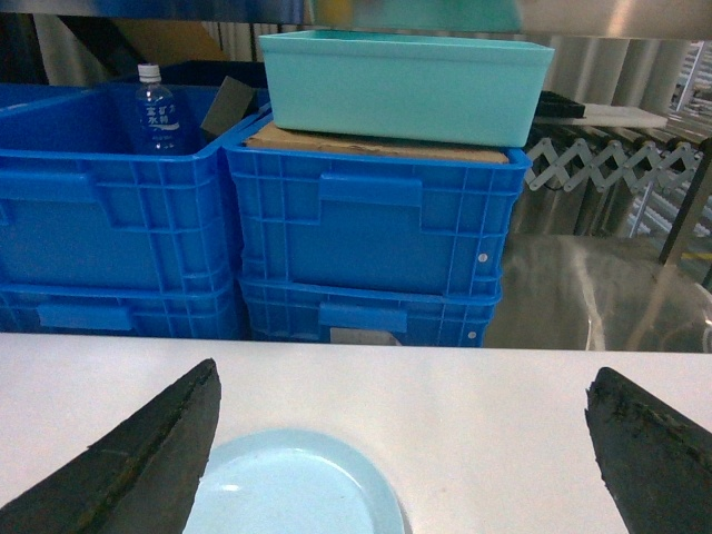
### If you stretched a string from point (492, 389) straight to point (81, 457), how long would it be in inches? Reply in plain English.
A string stretched from point (492, 389) to point (81, 457) would measure 17.2 inches.

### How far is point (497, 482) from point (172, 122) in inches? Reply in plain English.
As the crow flies, point (497, 482) to point (172, 122) is 27.5 inches.

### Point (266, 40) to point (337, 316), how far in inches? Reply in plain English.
The direct distance between point (266, 40) and point (337, 316) works out to 12.6 inches.

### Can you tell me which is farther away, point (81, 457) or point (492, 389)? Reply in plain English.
Ranking point (81, 457) and point (492, 389) by depth, the farther comes out as point (492, 389).

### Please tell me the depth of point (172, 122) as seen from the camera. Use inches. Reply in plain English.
Point (172, 122) is at a depth of 28.7 inches.

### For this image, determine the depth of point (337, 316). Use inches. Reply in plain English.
Relative to the camera, point (337, 316) sits at a depth of 20.8 inches.

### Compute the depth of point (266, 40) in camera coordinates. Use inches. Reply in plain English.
Relative to the camera, point (266, 40) sits at a depth of 19.3 inches.

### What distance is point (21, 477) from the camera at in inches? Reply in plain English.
The camera is separated from point (21, 477) by 14.1 inches.

